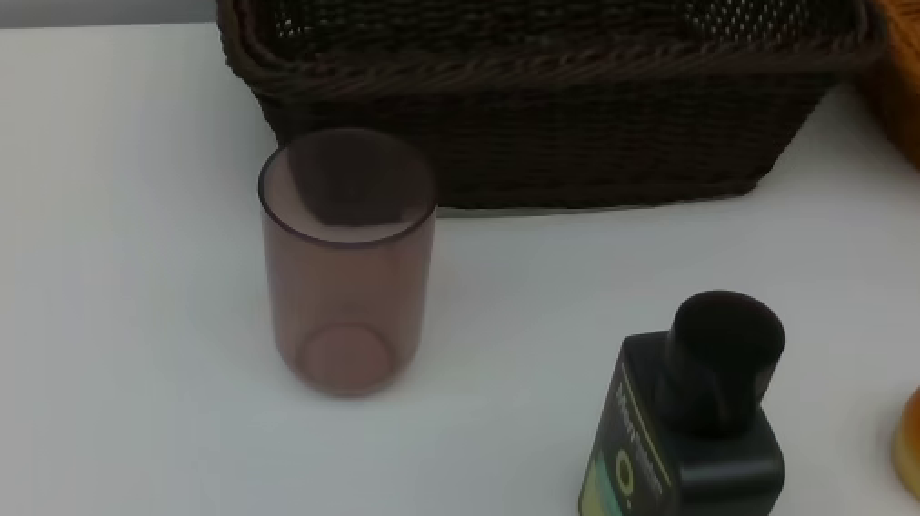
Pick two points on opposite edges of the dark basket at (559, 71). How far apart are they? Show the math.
Real size: about 26.6 cm
Edge pixels: (235, 71), (853, 71)
Size in the image = 853 - 235 = 618 px
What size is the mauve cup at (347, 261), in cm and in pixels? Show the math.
Real size: about 10.9 cm
Edge pixels: (347, 129), (347, 395)
Size in the image = 395 - 129 = 266 px
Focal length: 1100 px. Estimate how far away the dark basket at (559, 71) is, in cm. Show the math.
Distance = focal length * real size / size in the image = 1100 * 26.6 / 618 = 47.3 cm
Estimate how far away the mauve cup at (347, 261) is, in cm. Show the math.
Distance = focal length * real size / size in the image = 1100 * 10.9 / 266 = 45.1 cm
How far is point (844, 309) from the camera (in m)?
0.517
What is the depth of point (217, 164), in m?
0.565
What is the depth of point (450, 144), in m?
0.496
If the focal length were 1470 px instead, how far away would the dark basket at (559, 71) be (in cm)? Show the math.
Distance = focal length * real size / size in the image = 1470 * 26.6 / 618 = 63.3 cm
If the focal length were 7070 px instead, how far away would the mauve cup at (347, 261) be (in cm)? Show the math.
Distance = focal length * real size / size in the image = 7070 * 10.9 / 266 = 289.7 cm
